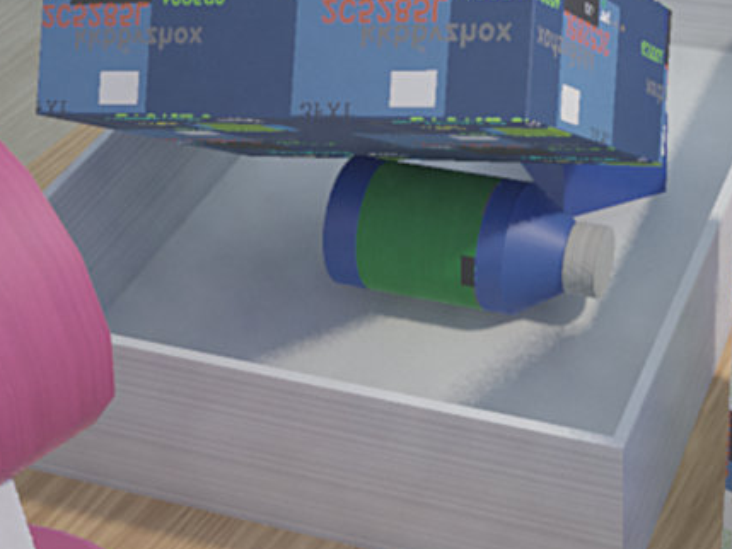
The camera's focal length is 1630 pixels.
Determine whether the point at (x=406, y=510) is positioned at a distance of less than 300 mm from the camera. no
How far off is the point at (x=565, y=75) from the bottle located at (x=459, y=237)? roughly 116 mm
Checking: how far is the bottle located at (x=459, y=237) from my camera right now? roughly 649 mm
